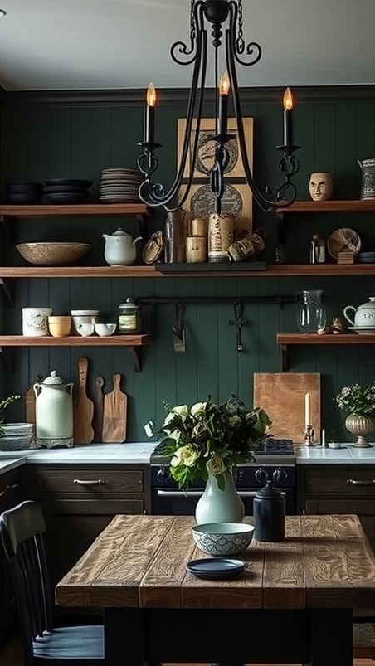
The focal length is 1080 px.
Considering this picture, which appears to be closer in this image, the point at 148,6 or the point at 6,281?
the point at 148,6

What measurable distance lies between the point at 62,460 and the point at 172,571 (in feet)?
7.45

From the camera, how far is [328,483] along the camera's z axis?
205 inches

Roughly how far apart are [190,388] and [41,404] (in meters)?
0.80

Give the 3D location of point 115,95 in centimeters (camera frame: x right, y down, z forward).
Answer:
(-39, -128, 578)

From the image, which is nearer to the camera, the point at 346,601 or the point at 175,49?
the point at 346,601

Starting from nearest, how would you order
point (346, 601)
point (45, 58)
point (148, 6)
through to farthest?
point (346, 601) < point (148, 6) < point (45, 58)

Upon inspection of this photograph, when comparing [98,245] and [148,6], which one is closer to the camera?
[148,6]

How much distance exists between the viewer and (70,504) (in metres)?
5.32

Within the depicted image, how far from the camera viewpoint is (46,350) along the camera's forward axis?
19.3ft

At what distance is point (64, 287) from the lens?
589 centimetres

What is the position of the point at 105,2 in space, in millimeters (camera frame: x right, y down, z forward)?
(-319, -1291, 4184)

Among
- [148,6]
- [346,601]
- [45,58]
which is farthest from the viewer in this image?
[45,58]

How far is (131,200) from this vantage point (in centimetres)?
561

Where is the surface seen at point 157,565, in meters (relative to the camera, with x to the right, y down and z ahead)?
(-0.09, 0.69, 3.20)

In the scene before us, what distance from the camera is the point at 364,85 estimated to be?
5.67 meters

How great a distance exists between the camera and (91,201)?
586cm

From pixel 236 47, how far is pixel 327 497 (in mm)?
2600

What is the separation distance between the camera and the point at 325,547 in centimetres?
345

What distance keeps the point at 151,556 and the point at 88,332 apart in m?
2.46

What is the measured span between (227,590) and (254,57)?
3011mm

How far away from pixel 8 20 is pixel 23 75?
102cm

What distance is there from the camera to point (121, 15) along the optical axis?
4378 mm
